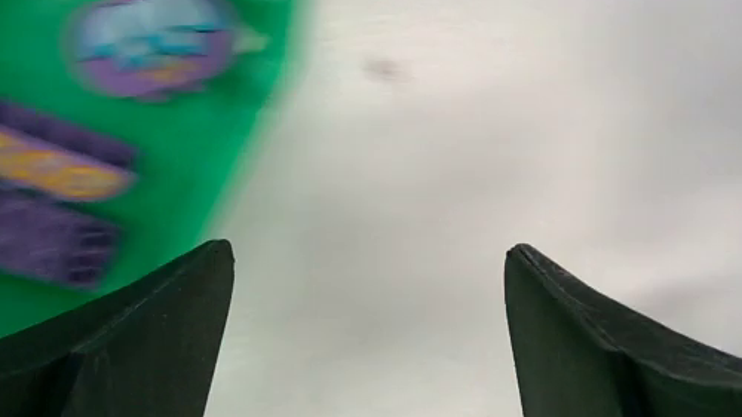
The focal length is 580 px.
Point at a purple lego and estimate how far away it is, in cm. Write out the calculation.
Pixel: (11, 230)
Endpoints: (19, 274), (43, 198)
Size in pixels = √((43 − 19)² + (274 − 198)²) = 80 px
True size ≈ 3.4 cm
Distance = focal length × true size ÷ size in pixels = 580 × 3.4 ÷ 80 = 24.6 cm
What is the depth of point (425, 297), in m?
0.344
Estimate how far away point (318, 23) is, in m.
0.289
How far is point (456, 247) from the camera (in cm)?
34.6
